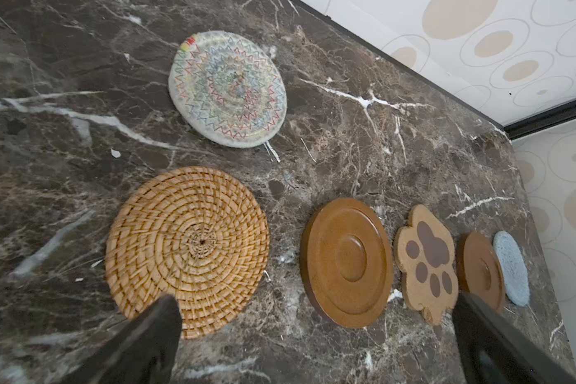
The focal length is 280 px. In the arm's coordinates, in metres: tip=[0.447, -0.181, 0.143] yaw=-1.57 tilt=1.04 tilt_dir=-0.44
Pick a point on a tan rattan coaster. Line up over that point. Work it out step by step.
Tan rattan coaster: at (189, 239)
Spot straight below the gripper: (202, 304)
Gap right in the image ≈ -0.015 m
Gap up in the image ≈ 0.039 m
Image right, in the arm's axes = (cos(yaw), sin(yaw)) = (cos(-1.57), sin(-1.57)) = (0.001, -1.000)
Image up, in the arm's axes = (-sin(yaw), cos(yaw)) = (1.000, 0.001)
Move = gap right × image right + gap up × image up = -0.015 × (0.001, -1.000) + 0.039 × (1.000, 0.001) = (0.039, 0.015) m
Goal = tip + move = (0.447, -0.181) + (0.039, 0.015) = (0.486, -0.166) m
Distance to move = √(0.039² + 0.015²) = 0.042 m
Already lined up (within 0.02 m)? 0.042 ≥ 0.02, so no
